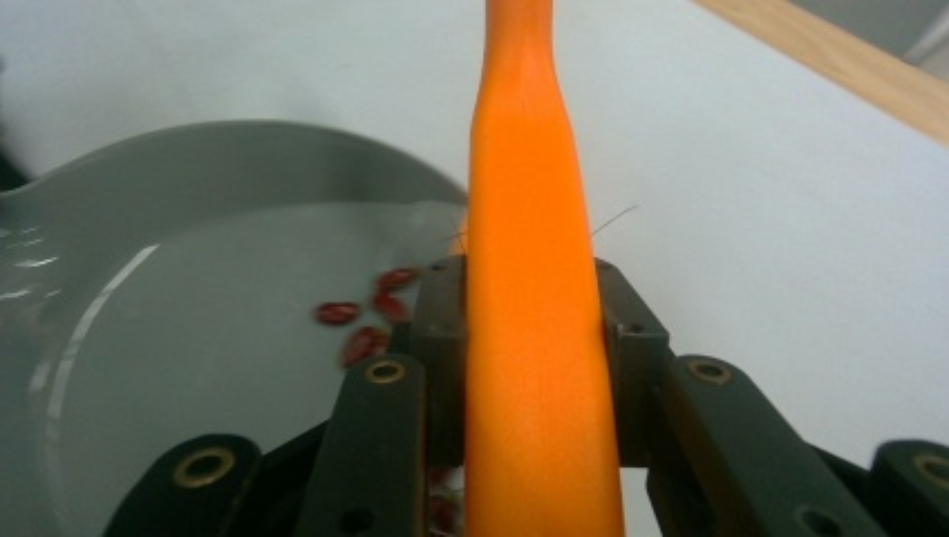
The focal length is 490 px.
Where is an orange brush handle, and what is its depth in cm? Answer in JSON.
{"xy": [542, 468], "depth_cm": 6.9}
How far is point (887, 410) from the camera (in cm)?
17.0
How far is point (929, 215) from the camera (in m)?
0.22
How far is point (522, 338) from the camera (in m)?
0.08
